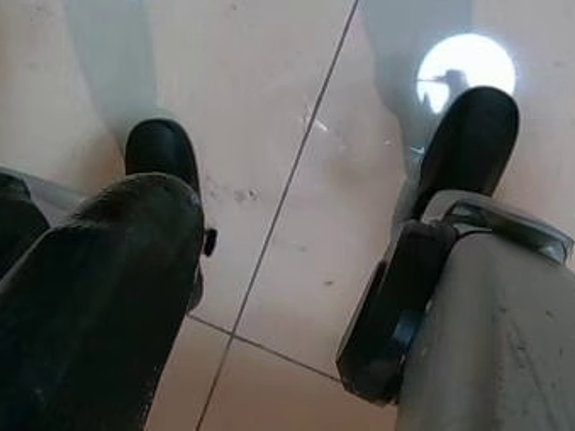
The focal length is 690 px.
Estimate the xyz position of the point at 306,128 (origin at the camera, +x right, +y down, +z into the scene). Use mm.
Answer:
(18, -83, 644)

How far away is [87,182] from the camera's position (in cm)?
71.1

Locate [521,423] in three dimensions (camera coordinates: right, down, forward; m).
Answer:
(0.050, 0.044, 0.144)

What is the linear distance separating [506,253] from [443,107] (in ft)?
1.276

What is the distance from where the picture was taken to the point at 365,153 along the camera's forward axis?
636mm

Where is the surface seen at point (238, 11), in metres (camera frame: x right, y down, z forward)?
(-0.046, -0.191, 0.631)

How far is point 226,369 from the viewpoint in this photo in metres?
0.709

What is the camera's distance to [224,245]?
0.682 meters

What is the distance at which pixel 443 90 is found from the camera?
0.613 metres

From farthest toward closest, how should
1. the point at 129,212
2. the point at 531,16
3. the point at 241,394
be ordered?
the point at 241,394 > the point at 531,16 > the point at 129,212

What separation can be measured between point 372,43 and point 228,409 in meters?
0.390

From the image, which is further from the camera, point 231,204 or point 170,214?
point 231,204

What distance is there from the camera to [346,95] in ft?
2.064

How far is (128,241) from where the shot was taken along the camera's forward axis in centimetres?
7.6

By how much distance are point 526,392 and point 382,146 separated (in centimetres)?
49.0

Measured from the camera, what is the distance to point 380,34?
60.8 centimetres

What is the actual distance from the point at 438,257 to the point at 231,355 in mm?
459

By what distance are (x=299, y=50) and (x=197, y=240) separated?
55.6cm

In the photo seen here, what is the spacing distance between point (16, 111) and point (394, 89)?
379 mm

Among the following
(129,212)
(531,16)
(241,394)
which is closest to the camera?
(129,212)

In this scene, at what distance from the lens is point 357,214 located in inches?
25.28

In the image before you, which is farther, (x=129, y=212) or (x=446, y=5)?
(x=446, y=5)

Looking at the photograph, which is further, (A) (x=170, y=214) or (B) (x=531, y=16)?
(B) (x=531, y=16)
